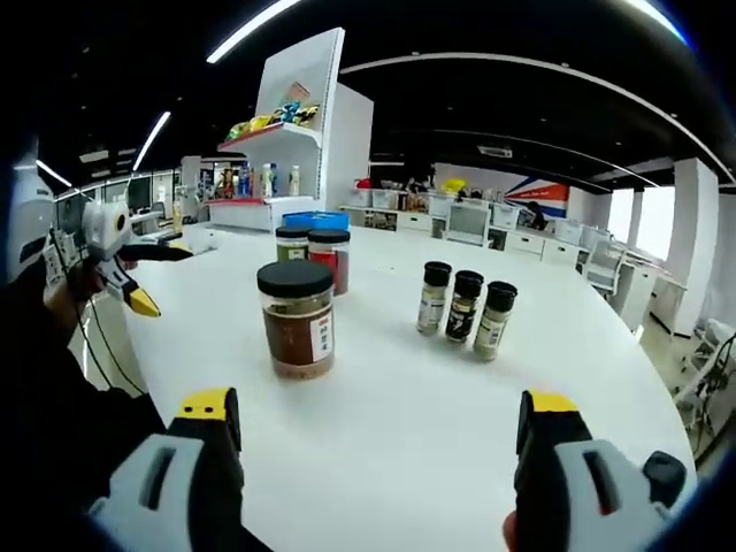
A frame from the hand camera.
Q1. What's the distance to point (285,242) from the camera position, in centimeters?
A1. I'd say 46.7 centimeters.

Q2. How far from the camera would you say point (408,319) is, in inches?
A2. Somewhere near 16.3 inches.

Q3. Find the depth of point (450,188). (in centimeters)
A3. Estimated at 230.6 centimeters.

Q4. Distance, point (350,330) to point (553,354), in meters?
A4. Best guess: 0.338 meters.

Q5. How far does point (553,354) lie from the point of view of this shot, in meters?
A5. Its depth is about 0.308 meters.

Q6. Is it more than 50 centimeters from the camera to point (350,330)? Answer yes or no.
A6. No

